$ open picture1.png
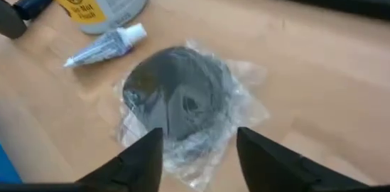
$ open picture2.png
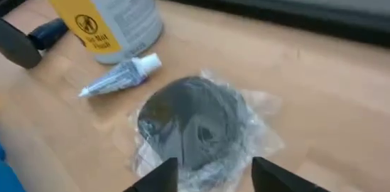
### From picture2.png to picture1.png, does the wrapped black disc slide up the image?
yes

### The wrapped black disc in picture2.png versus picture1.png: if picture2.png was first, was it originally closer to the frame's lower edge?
yes

